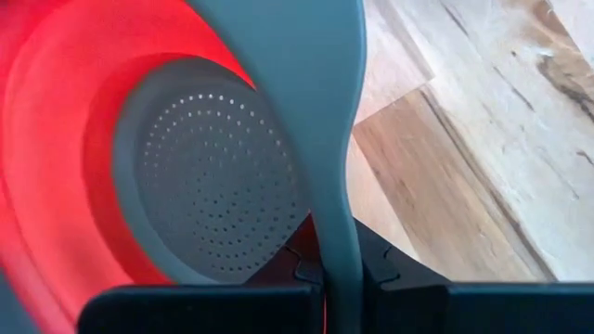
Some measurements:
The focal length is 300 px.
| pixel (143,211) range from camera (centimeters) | 17.2 |
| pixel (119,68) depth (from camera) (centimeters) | 13.9 |
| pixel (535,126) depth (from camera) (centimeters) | 11.9 |
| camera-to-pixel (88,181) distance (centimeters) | 15.9 |
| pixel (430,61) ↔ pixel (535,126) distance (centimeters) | 5.0 |
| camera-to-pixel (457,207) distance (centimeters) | 13.4 |
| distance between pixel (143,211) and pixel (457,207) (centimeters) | 16.6 |
